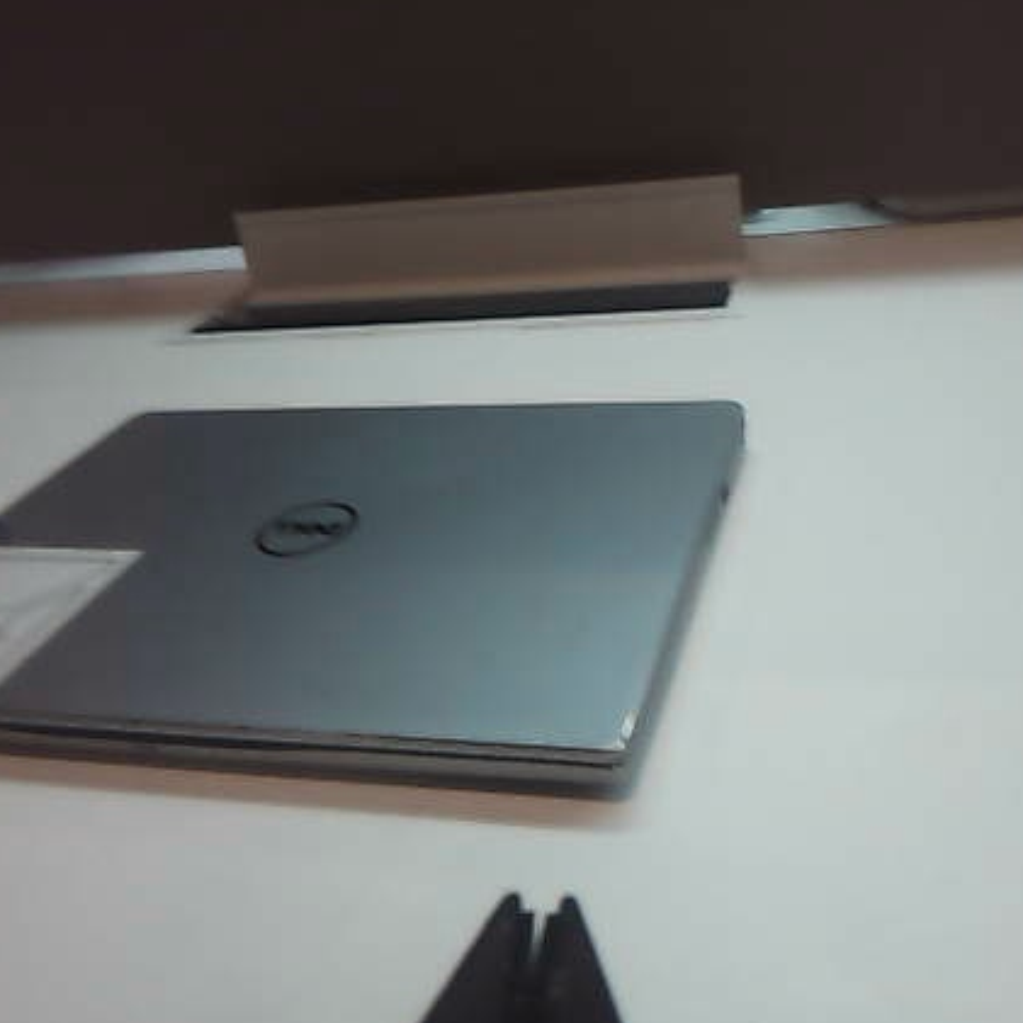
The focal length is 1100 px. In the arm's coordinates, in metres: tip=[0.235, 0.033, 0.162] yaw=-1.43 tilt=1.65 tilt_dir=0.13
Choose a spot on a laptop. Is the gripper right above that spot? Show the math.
Laptop: at (428, 594)
Spot straight below the gripper: below the picture
Error right in the picture ≈ -0.089 m
Error up in the picture ≈ 0.267 m
Picture right, in the arm's axes = (cos(yaw), sin(yaw)) = (cos(-1.43), sin(-1.43)) = (0.140, -0.990)
Picture up, in the arm's axes = (-sin(yaw), cos(yaw)) = (0.990, 0.140)
Move = error right × picture right + error up × picture up = -0.089 × (0.140, -0.990) + 0.267 × (0.990, 0.140) = (0.252, 0.125) m
Target = tip + move = (0.235, 0.033) + (0.252, 0.125) = (0.487, 0.158) m
Distance to move = √(0.252² + 0.125²) = 0.281 m
Lined up (within 0.02 m)? 0.281 ≥ 0.02, so no
